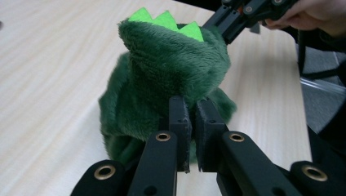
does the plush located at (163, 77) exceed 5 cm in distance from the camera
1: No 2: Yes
2
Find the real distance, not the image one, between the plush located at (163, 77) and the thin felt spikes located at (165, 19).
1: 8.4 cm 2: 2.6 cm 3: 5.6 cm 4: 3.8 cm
4
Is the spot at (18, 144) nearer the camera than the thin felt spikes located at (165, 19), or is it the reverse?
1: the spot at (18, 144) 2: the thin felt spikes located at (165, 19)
2
